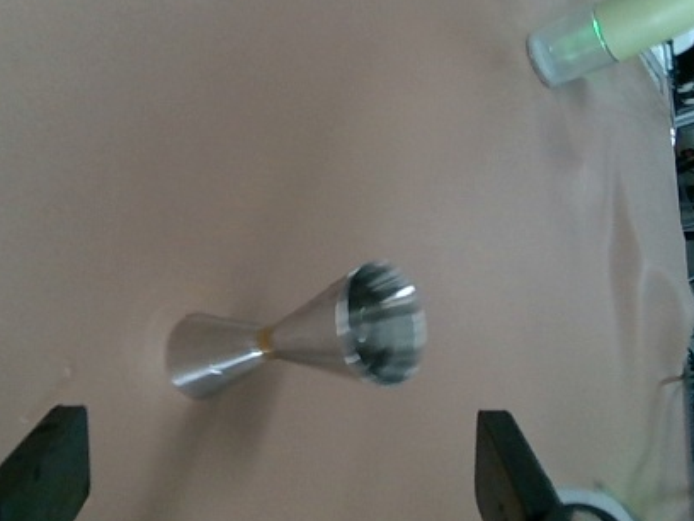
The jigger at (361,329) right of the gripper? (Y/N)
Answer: Y
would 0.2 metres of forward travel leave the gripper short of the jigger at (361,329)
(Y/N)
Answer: N
